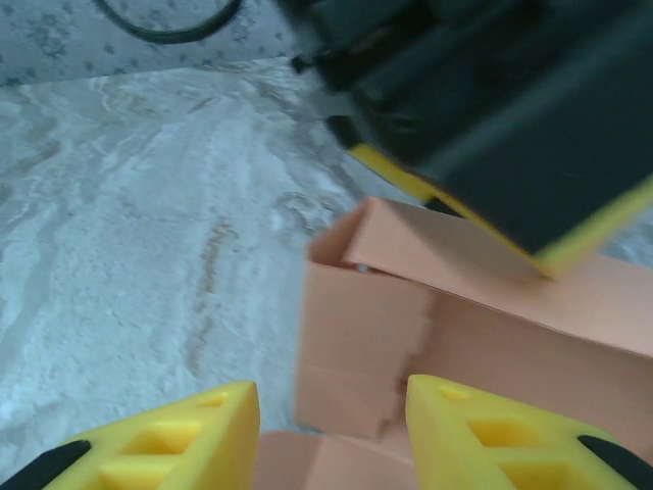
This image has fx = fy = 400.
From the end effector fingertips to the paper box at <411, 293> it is 46 millimeters.
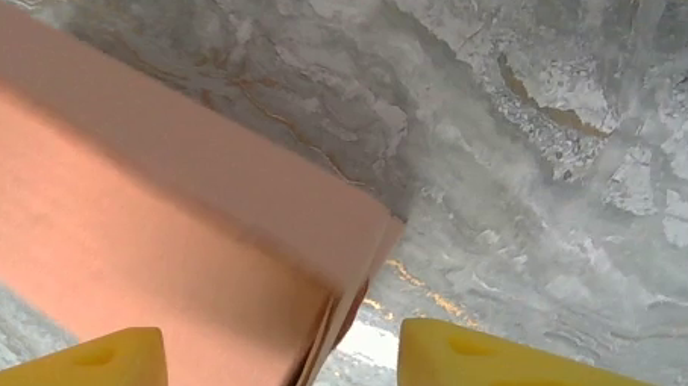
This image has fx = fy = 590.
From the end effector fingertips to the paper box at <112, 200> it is 46 millimeters.
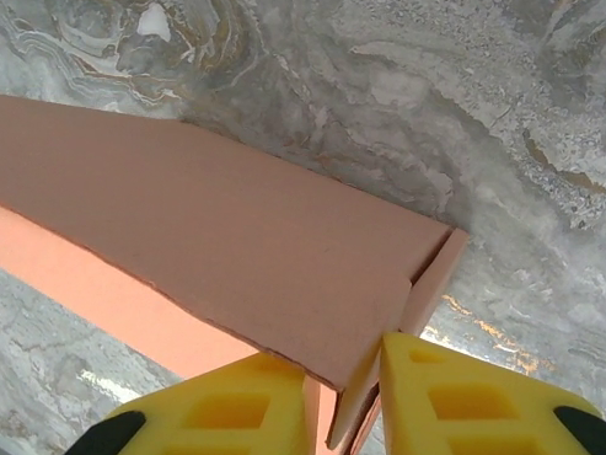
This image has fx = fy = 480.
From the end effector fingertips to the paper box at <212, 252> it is 36 millimeters.
